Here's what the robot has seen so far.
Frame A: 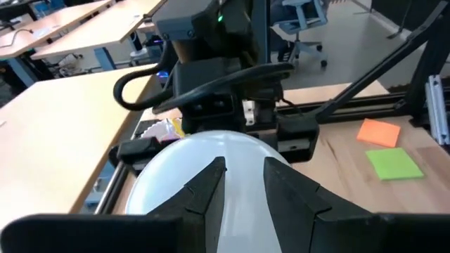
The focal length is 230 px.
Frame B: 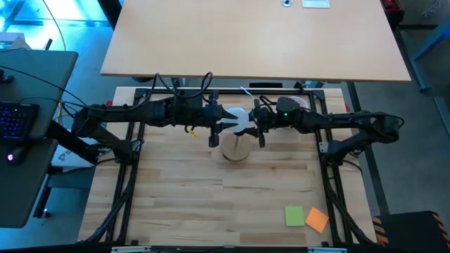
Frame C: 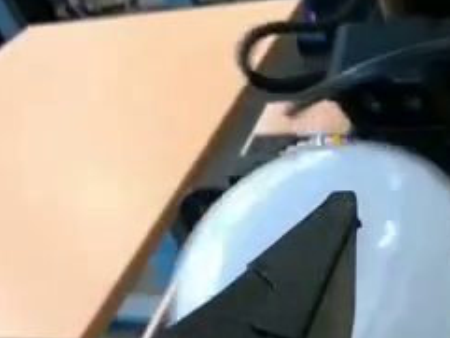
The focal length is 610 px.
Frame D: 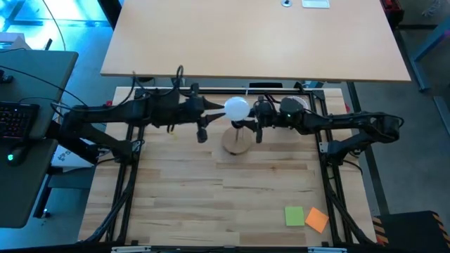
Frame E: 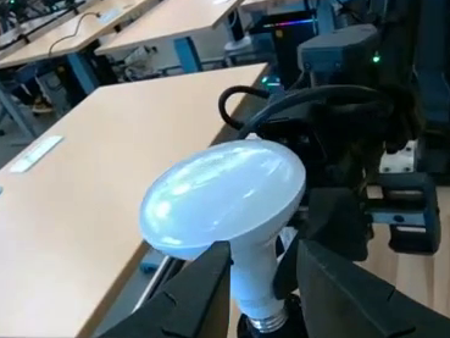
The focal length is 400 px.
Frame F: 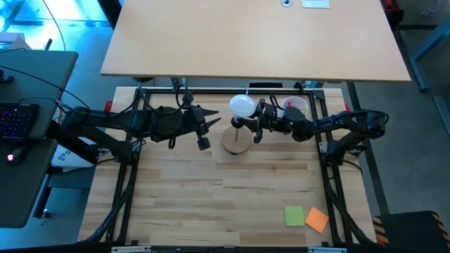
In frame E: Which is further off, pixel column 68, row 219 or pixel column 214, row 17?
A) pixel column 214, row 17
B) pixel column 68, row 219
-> A) pixel column 214, row 17
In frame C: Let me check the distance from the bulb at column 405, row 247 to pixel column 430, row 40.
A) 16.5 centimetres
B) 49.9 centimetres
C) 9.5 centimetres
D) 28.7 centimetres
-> C) 9.5 centimetres
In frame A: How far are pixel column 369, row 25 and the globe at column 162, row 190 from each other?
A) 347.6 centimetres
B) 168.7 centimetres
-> A) 347.6 centimetres
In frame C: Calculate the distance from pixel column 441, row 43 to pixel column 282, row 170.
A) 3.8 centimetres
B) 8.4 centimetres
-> B) 8.4 centimetres
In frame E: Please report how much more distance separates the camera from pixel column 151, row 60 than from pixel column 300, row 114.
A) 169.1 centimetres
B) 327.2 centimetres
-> B) 327.2 centimetres
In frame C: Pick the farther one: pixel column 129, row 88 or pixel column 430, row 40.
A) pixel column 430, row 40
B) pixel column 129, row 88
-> B) pixel column 129, row 88
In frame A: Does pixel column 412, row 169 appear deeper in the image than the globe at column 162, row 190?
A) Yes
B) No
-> A) Yes
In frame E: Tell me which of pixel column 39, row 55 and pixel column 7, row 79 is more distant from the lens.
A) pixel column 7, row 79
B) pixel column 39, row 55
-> A) pixel column 7, row 79
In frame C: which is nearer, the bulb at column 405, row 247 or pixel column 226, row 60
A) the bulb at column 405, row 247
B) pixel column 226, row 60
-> A) the bulb at column 405, row 247
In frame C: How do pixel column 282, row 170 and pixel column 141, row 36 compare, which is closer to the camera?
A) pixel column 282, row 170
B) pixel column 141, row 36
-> A) pixel column 282, row 170
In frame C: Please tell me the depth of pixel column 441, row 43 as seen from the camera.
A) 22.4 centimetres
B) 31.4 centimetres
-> A) 22.4 centimetres
